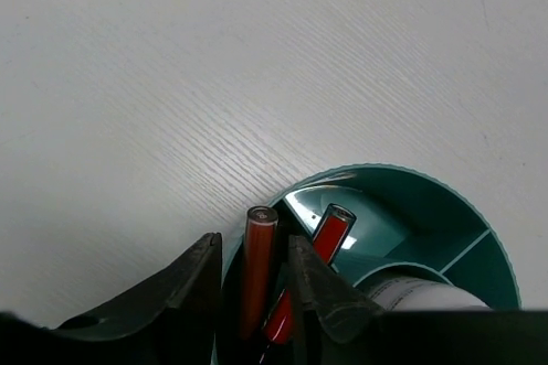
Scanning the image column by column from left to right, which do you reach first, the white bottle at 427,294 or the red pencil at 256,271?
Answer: The red pencil.
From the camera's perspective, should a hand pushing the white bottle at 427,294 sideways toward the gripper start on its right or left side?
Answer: Right.
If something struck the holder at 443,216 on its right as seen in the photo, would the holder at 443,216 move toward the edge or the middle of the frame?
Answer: The middle.
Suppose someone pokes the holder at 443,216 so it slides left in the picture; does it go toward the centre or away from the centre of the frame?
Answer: Toward the centre.
